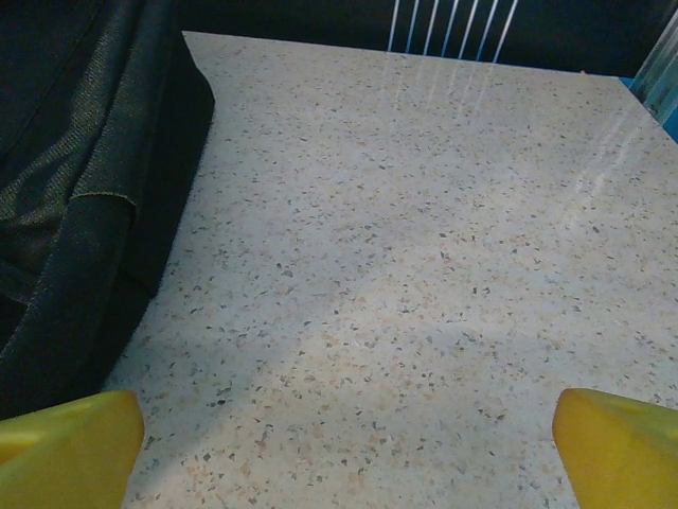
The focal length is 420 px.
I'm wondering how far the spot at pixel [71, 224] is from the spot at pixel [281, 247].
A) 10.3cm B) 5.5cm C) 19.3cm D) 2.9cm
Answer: A
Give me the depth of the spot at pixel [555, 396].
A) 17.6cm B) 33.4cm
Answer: A
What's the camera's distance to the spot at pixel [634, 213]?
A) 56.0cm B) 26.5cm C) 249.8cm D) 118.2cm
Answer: B
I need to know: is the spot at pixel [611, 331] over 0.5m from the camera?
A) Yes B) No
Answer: B
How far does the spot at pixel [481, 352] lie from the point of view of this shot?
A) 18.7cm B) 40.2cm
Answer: A
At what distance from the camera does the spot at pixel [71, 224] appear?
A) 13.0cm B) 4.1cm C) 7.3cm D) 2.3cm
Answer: A
